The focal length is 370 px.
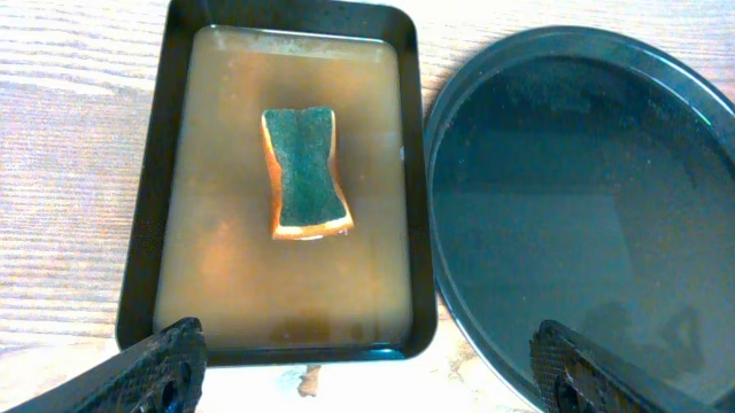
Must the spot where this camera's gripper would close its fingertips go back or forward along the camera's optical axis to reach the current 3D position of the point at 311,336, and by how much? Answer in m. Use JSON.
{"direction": "forward", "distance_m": 0.158}

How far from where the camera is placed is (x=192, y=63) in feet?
0.970

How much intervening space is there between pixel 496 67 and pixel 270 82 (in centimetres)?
20.2

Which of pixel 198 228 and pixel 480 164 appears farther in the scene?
pixel 480 164

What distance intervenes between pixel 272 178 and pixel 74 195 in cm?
13.8

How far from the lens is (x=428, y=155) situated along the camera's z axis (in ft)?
0.891

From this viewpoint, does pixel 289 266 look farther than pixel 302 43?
No

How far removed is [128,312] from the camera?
211 millimetres

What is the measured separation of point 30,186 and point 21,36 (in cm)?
12.6

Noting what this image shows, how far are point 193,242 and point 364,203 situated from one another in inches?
4.91

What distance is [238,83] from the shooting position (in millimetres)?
298

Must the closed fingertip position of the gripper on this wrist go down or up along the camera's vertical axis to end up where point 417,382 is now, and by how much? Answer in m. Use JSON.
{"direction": "down", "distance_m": 0.087}

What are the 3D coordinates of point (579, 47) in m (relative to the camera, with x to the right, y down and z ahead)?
(0.201, -0.155, 0.356)

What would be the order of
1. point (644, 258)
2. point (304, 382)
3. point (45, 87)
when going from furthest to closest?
1. point (644, 258)
2. point (45, 87)
3. point (304, 382)

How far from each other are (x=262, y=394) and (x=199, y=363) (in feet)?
0.549

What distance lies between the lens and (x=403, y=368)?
257 millimetres

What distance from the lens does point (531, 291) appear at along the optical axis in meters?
0.287

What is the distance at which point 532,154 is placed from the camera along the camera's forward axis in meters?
0.324

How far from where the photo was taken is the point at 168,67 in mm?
262

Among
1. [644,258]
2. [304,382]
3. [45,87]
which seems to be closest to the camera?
[304,382]

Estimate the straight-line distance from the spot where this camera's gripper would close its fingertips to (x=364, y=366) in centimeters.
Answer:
17.4

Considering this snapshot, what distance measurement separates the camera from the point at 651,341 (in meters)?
0.289

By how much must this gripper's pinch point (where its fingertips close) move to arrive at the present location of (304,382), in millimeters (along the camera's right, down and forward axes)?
(-43, 81, 149)

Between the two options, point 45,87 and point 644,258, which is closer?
point 45,87

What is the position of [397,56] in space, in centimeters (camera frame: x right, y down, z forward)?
(2.3, -13.2, 32.6)

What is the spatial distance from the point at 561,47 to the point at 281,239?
313 millimetres

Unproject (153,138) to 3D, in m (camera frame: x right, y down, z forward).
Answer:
(-0.142, -0.045, 0.241)
